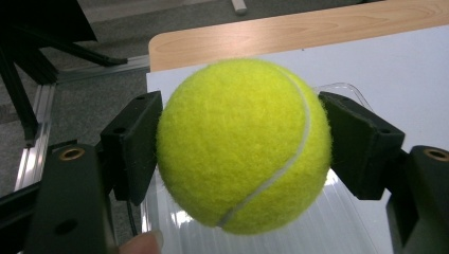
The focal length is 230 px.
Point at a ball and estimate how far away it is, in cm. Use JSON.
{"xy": [244, 145], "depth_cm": 7.7}
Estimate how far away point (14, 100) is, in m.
0.915
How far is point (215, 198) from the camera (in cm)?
8.0
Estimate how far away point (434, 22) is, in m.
0.363
